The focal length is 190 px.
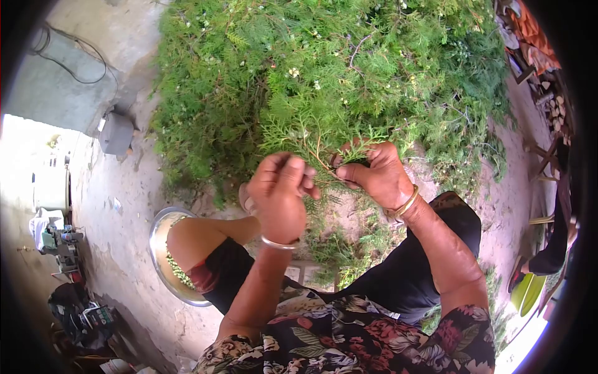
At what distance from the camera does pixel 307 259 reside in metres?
0.713

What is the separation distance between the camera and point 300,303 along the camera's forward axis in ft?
1.059

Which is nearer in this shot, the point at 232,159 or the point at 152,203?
the point at 232,159

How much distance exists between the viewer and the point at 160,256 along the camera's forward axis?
74.9cm

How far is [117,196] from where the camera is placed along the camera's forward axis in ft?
3.490

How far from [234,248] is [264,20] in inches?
24.28

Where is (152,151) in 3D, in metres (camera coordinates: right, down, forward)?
(-0.869, -0.178, 0.970)

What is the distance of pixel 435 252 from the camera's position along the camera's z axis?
0.656 ft

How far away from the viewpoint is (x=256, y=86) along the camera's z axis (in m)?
0.555

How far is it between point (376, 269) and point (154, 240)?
0.959 metres

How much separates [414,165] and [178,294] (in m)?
1.172

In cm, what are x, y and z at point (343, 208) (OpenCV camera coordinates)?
(19.7, 10.8, 69.4)

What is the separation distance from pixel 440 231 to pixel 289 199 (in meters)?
0.211

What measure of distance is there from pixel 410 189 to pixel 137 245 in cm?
147.0

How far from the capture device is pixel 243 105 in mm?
612

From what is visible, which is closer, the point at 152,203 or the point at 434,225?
the point at 434,225

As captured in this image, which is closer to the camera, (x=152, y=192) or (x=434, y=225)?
(x=434, y=225)

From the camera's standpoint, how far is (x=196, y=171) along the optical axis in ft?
2.370

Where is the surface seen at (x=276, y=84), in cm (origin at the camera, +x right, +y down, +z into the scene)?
(-4.1, -28.0, 51.8)

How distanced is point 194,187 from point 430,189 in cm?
106.3

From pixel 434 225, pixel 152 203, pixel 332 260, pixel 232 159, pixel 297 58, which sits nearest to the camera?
pixel 434 225

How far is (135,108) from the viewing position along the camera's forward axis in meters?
1.041

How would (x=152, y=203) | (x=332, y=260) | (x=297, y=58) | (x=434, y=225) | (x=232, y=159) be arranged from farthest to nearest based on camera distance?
(x=152, y=203) → (x=232, y=159) → (x=332, y=260) → (x=297, y=58) → (x=434, y=225)
